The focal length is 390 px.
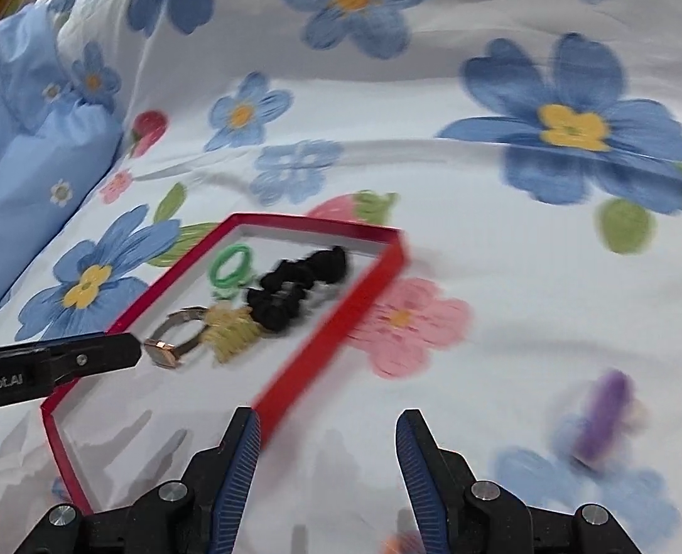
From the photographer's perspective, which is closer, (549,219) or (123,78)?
(549,219)

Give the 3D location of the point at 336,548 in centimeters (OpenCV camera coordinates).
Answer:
(-0.1, 12.7, 15.1)

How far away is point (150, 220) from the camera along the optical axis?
47.9 centimetres

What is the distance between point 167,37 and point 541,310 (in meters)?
0.629

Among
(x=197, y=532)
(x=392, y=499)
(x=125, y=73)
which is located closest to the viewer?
(x=197, y=532)

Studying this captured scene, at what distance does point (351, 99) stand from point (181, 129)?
0.308 meters

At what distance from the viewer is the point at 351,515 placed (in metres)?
0.162

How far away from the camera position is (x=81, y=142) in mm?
589

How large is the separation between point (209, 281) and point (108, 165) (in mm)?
525

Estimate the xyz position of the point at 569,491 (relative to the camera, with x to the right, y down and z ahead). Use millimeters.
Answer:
(111, 97, 139)

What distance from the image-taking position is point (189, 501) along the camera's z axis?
0.223 feet

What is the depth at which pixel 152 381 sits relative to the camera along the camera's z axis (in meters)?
0.278

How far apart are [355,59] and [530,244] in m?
0.326

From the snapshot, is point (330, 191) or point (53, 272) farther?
point (53, 272)

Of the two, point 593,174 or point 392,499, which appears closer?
point 392,499

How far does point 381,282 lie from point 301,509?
0.508 ft

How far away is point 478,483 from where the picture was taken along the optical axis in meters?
0.075

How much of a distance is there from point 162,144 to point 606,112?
0.652m

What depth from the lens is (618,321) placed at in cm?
19.1

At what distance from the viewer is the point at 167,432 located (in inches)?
9.22

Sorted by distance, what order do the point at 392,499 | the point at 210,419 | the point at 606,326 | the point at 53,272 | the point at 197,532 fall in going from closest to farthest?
the point at 197,532 → the point at 392,499 → the point at 606,326 → the point at 210,419 → the point at 53,272

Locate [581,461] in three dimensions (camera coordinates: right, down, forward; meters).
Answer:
(0.119, 0.086, 0.147)

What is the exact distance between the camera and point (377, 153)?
0.384 meters
